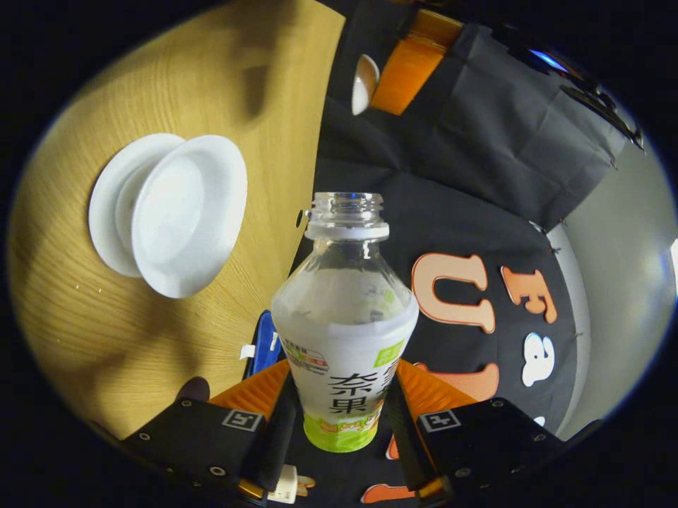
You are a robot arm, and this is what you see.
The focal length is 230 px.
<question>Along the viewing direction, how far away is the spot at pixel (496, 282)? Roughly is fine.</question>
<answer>About 63cm.</answer>
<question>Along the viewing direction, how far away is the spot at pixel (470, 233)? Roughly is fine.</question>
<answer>About 72cm.</answer>
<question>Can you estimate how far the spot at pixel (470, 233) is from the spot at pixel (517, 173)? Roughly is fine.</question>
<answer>About 44cm.</answer>
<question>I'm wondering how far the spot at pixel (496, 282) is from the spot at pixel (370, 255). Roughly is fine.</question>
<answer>About 76cm.</answer>
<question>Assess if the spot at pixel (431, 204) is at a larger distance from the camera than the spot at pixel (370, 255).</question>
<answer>Yes.</answer>
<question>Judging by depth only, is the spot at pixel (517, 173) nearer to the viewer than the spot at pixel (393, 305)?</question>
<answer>No.</answer>
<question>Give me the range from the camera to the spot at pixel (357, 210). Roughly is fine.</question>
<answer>About 8cm.</answer>
